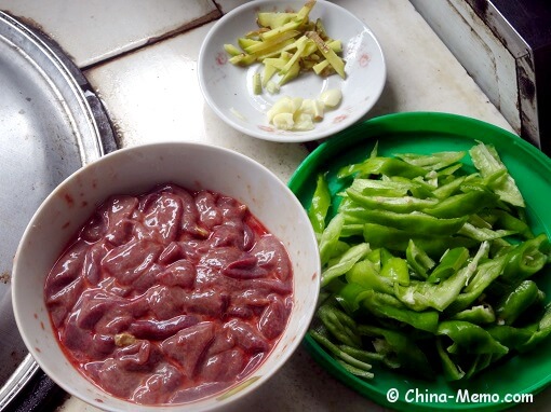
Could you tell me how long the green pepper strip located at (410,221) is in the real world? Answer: 0.065 m
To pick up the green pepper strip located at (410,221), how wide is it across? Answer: 0.011 m
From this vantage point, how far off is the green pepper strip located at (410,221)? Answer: 0.509 m
